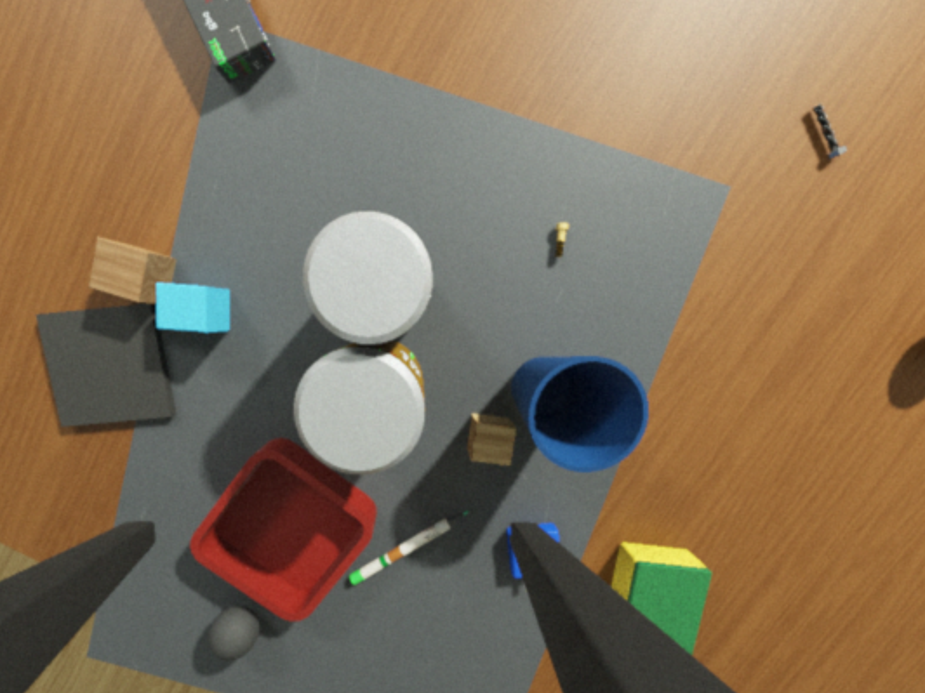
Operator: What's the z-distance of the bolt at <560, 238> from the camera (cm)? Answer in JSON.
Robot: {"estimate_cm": 31.6}
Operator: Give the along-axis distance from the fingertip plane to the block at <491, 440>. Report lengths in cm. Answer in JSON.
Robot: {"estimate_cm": 19.1}
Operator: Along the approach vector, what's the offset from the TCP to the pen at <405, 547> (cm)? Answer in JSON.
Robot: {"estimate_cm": 21.2}
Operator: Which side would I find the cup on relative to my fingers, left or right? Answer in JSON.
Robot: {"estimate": "right"}
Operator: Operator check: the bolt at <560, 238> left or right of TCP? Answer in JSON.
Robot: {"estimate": "right"}
